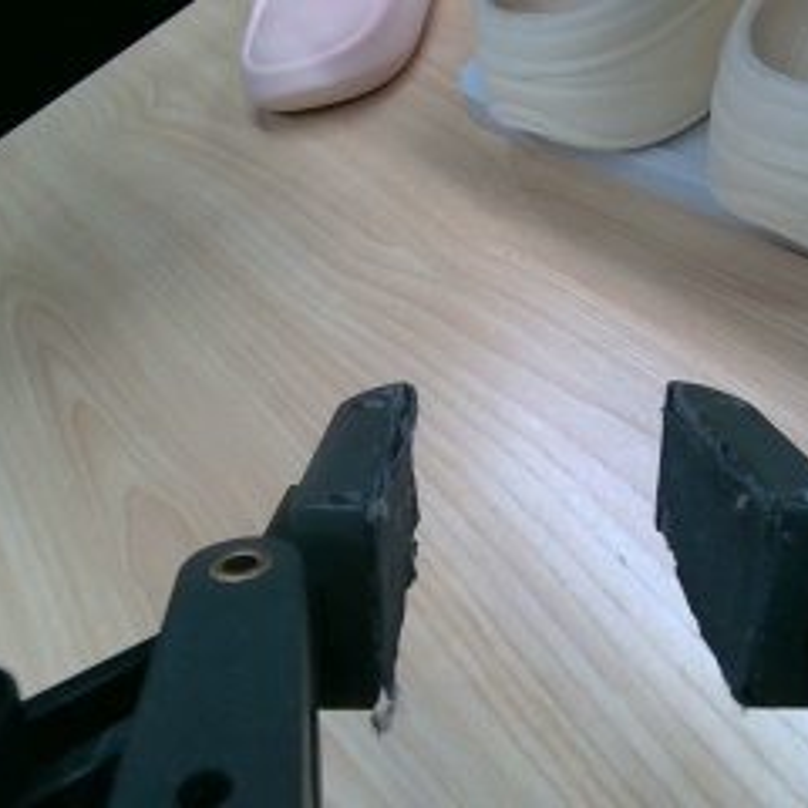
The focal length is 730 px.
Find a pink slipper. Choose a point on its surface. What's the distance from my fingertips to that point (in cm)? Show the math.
Where the fingertips would meet: pixel (537, 459), depth ≈ 11.2 cm
Pink slipper: pixel (324, 45), depth ≈ 32.2 cm
Ahead = object depth - fingertip depth = 32.2 - 11.2 = 21.0 cm
Right of the fingertips ≈ -7.7 cm
Down from the fingertips ≈ -16.8 cm
Straight-line distance = sqrt(ahead^2 + right^2 + down^2) = sqrt(21.0^2 + (-7.7)^2 + (-16.8)^2) = 28.0 cm
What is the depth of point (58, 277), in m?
0.338
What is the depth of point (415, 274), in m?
0.267
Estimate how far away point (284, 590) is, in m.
0.068
